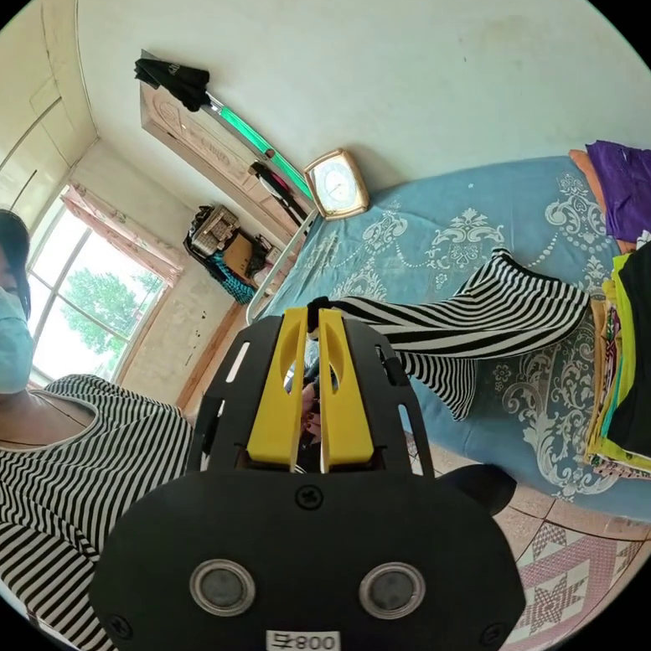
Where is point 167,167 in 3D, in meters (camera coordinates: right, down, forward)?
(-2.212, -2.241, 2.378)

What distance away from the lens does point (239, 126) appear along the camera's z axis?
1.356 metres

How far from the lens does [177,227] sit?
3333mm

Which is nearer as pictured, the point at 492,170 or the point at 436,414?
the point at 436,414

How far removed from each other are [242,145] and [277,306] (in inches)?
52.47

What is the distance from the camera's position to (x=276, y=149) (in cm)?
154.4

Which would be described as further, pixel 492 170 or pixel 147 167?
pixel 147 167

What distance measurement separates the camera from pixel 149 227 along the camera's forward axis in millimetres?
3038

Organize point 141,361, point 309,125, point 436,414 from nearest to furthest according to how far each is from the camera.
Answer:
1. point 436,414
2. point 309,125
3. point 141,361

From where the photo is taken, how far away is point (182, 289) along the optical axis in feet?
11.824

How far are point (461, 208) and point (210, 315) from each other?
4178 millimetres

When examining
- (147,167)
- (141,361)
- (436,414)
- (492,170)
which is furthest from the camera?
(141,361)

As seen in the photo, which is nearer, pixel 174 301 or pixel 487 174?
pixel 487 174

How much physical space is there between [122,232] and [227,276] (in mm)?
2063

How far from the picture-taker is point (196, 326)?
3890 millimetres

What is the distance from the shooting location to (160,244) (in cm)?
317.7

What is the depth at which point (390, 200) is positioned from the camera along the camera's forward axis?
1.323m

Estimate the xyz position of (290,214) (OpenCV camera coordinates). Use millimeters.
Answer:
(-309, -1005, 1955)

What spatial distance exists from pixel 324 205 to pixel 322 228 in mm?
183

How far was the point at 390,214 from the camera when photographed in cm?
125.4

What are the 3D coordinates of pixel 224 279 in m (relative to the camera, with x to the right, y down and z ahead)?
(-1.580, -0.722, 3.429)

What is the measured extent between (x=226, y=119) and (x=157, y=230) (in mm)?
2792

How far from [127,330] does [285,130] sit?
4014mm
